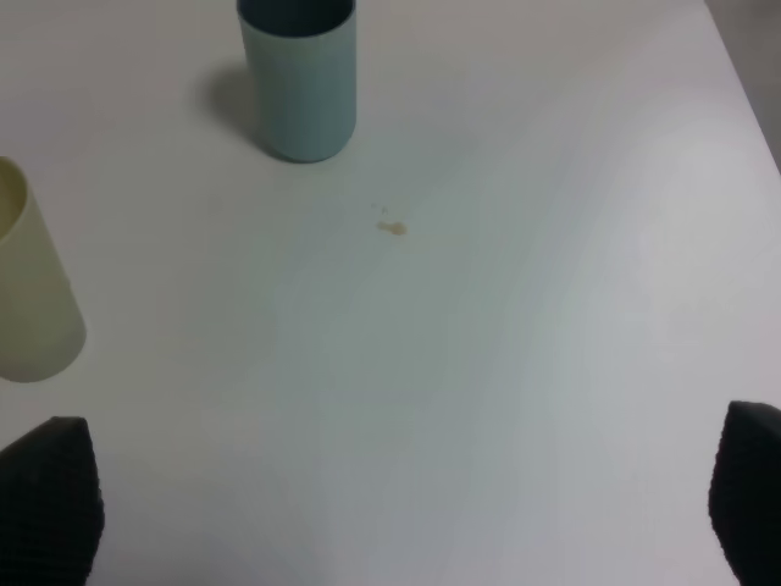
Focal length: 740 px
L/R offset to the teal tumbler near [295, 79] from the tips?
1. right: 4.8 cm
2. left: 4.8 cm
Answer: 2.
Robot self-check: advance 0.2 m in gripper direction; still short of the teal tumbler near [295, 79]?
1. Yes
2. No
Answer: 1.
